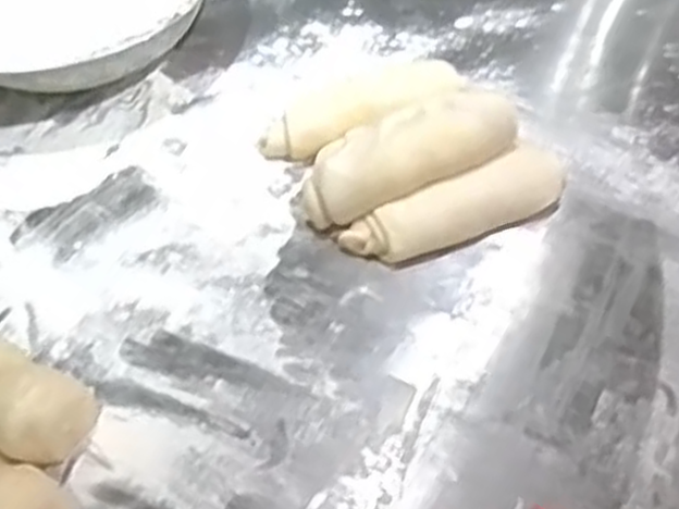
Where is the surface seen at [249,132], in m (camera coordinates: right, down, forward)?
(-0.068, -0.097, 0.688)

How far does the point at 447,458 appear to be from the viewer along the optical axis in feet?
1.733

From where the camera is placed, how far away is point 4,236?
0.660m

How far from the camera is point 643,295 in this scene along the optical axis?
1.880ft

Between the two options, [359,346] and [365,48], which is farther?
[365,48]

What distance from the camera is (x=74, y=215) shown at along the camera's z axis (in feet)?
2.172

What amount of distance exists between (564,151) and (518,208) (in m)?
0.074

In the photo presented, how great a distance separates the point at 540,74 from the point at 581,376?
0.281m

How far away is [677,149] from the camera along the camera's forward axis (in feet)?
2.114

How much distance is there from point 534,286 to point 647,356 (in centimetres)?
8.9

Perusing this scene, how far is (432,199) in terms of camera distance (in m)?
0.595

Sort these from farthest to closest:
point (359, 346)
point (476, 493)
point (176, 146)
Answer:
point (176, 146)
point (359, 346)
point (476, 493)

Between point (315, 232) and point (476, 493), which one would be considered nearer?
point (476, 493)

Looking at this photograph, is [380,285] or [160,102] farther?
[160,102]

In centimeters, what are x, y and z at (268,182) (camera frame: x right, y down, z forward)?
(-5.1, -5.5, 65.6)

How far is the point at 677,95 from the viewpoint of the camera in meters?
0.671

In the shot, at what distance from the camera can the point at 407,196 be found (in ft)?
1.949

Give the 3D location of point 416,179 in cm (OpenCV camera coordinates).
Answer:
(5.5, -5.2, 59.1)

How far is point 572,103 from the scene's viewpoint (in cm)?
68.3

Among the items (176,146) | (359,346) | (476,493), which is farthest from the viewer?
(176,146)

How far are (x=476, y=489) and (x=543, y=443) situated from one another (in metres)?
0.052

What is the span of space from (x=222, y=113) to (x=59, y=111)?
128mm

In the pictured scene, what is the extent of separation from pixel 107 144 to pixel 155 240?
0.109 meters
